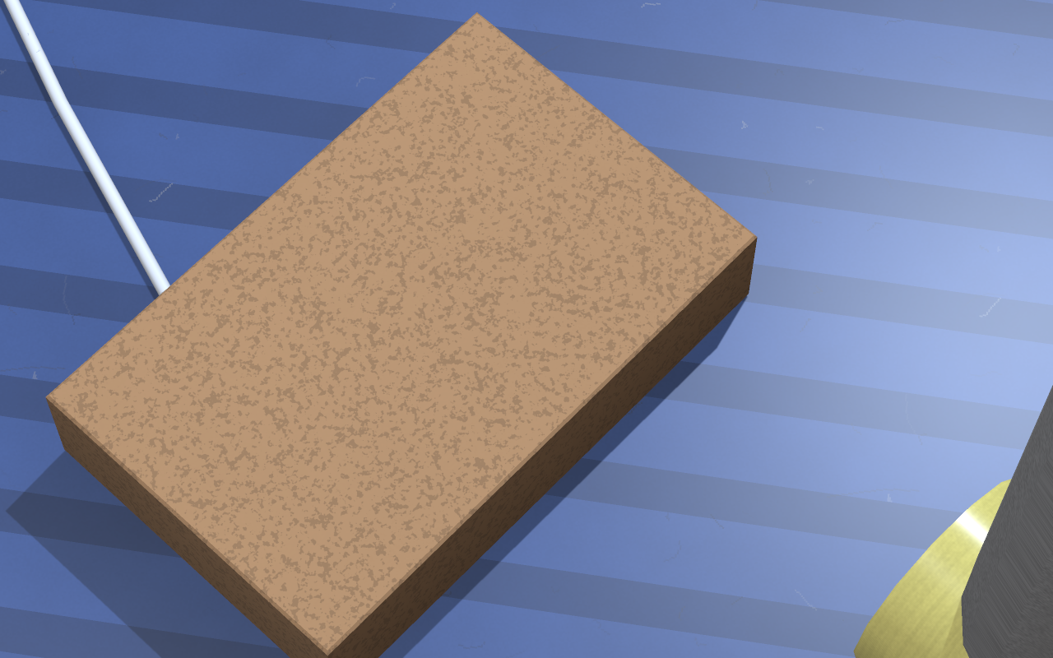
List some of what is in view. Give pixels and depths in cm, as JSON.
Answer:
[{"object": "box", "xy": [404, 347], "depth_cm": 73.7}]

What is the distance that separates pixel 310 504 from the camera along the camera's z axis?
2.355ft

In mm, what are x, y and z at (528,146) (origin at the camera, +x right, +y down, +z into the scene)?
(1, -49, 764)

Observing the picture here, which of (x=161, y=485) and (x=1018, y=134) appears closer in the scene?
(x=161, y=485)

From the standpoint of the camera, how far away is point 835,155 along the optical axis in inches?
31.61

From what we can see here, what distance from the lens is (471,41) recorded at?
779 mm

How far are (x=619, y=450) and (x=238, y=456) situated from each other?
0.346 feet

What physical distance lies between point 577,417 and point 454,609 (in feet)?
0.198

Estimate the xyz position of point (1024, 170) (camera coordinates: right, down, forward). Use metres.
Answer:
(0.140, -0.045, 0.801)

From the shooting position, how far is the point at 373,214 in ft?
2.477

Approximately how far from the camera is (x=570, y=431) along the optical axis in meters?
0.736

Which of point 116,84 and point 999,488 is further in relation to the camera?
point 116,84

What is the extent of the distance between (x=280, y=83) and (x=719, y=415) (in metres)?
0.161

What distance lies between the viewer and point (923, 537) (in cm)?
75.1

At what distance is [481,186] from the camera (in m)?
0.759

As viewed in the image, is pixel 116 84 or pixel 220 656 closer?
pixel 220 656

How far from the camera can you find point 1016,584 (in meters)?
0.546

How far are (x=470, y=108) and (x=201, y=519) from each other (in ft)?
0.450
